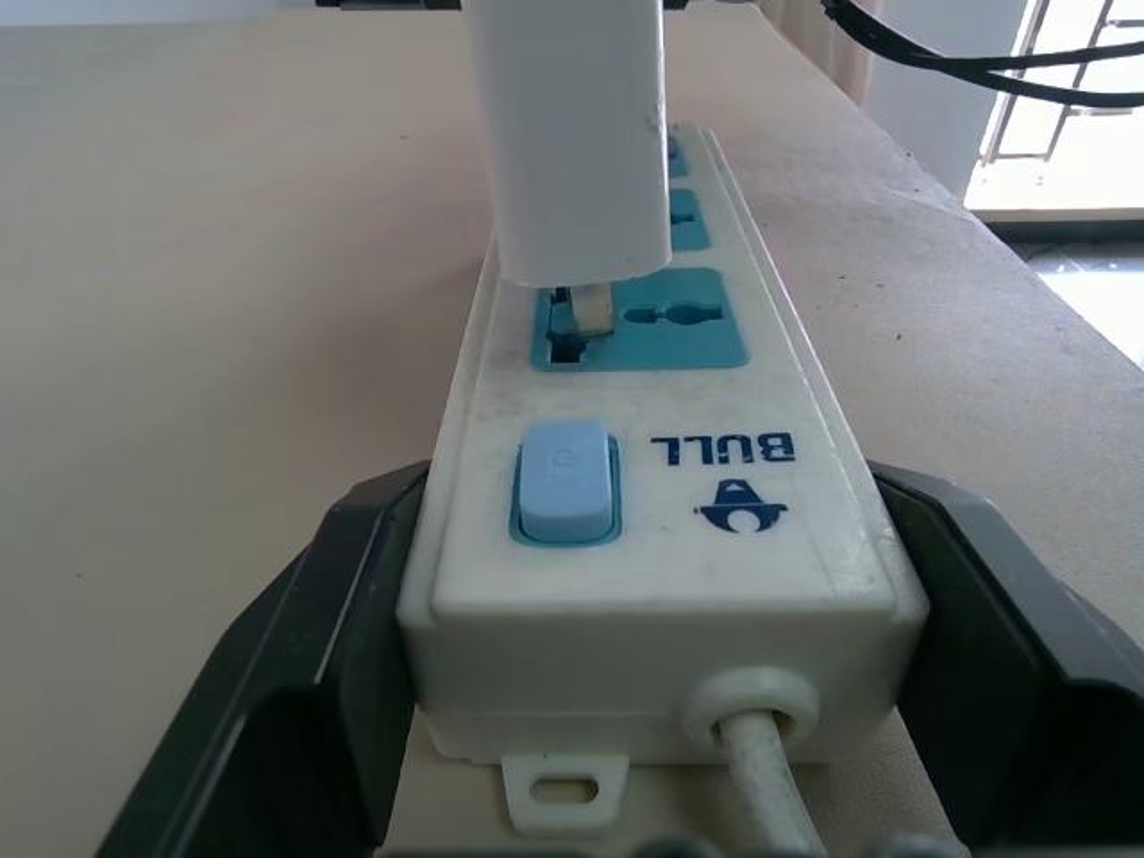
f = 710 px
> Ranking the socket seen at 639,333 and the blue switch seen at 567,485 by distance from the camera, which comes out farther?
socket
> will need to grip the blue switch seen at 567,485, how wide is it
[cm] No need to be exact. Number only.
1
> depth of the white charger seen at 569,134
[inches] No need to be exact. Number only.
3
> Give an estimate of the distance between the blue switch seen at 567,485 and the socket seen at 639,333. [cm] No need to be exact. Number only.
4
